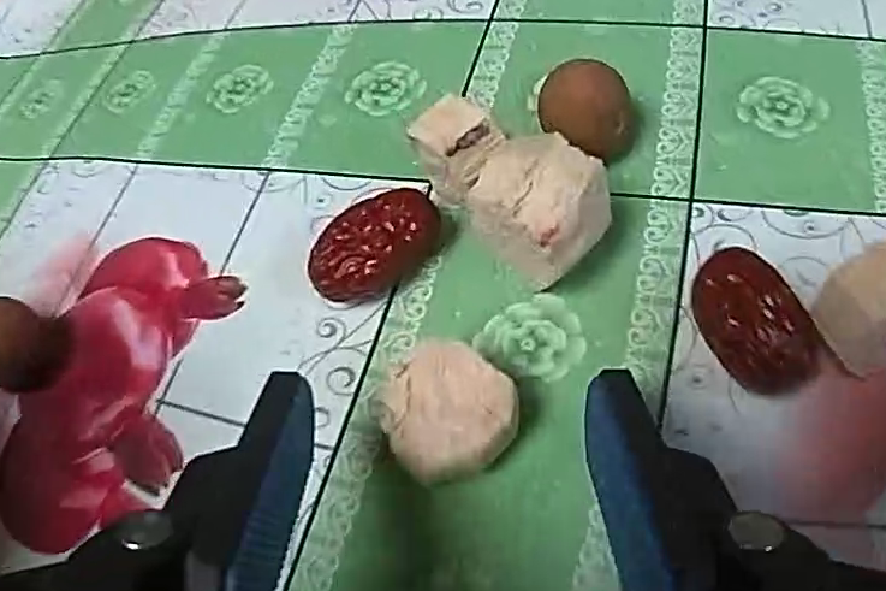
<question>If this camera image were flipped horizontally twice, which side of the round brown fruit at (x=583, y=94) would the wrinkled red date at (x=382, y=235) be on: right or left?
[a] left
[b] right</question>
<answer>a</answer>
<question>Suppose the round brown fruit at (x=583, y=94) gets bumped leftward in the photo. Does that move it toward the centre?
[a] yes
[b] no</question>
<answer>a</answer>
